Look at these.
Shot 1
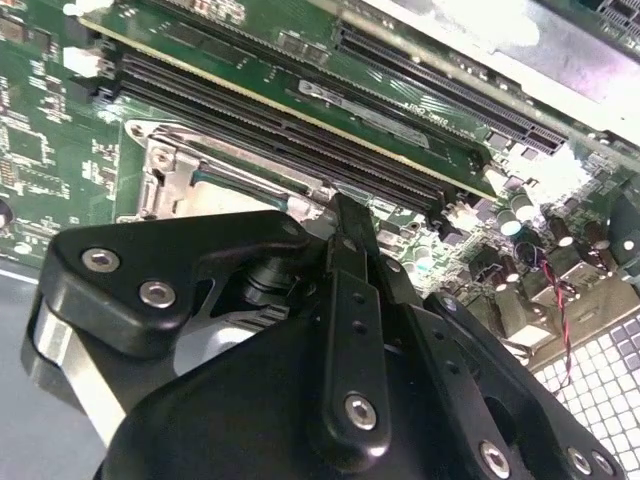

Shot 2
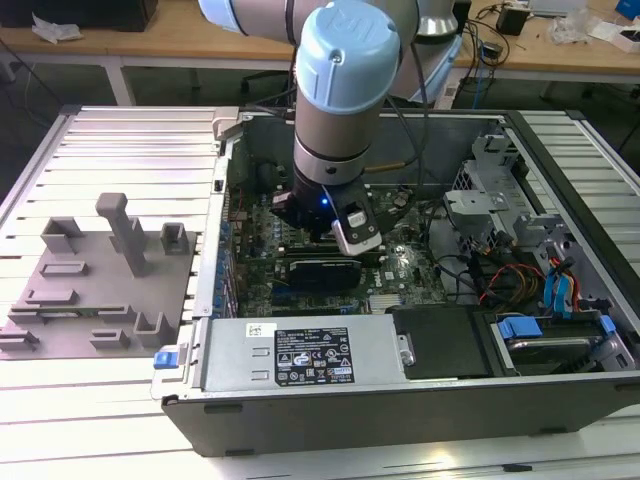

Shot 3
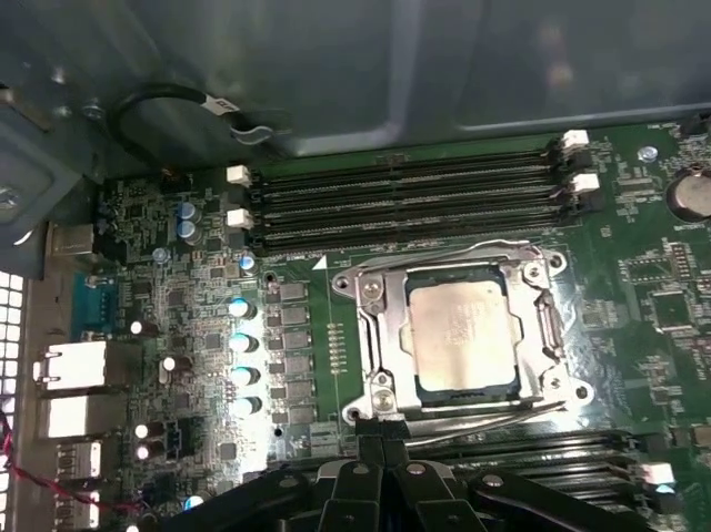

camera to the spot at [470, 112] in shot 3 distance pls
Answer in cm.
Roughly 19.2 centimeters

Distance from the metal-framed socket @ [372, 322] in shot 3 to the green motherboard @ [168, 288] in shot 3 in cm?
Roughly 9.5 centimeters

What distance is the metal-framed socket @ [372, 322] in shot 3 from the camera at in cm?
Roughly 18.9 centimeters

